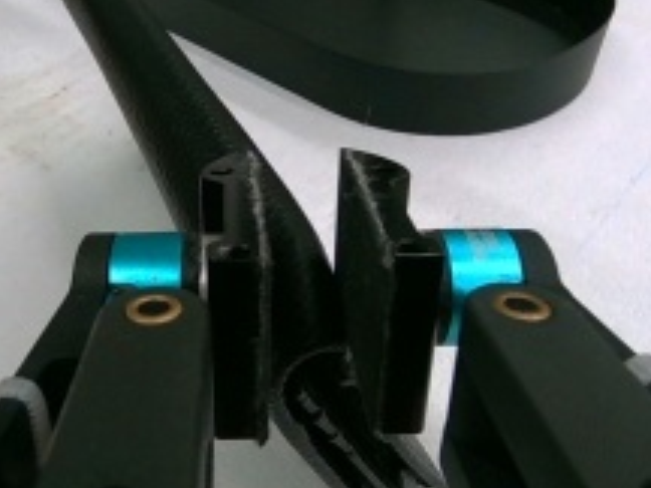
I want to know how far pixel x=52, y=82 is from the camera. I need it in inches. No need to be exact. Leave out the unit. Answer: 12
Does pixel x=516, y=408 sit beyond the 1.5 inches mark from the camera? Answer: yep
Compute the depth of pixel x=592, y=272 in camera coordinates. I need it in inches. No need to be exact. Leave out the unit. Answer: 9
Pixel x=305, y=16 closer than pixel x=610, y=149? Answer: nope
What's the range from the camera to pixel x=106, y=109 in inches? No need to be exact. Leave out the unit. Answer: 12
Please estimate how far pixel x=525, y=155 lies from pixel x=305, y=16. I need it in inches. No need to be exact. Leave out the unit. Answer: 6
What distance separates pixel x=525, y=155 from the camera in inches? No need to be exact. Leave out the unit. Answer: 11
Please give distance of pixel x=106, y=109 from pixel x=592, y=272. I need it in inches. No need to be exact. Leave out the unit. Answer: 8
